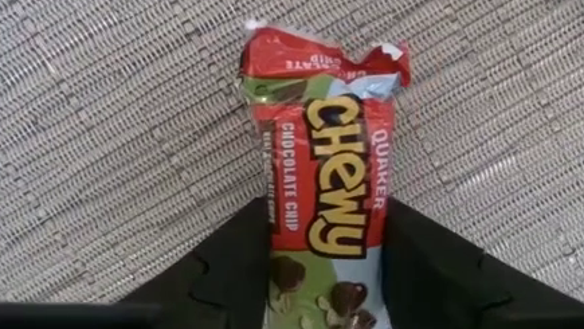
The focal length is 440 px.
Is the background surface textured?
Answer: Yes, it is textured.
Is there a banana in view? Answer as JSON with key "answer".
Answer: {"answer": "no"}
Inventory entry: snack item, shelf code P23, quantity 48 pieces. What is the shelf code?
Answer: The shelf code is P23.
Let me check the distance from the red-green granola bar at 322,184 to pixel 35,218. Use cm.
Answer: Around 7.5 centimeters
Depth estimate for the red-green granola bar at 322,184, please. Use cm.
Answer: Around 8.8 centimeters
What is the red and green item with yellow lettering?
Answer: It is a wrapped Quaker Chewy chocolate chip granola bar.
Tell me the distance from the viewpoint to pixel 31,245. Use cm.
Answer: Around 10.9 centimeters
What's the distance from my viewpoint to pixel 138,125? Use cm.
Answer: Around 10.7 centimeters
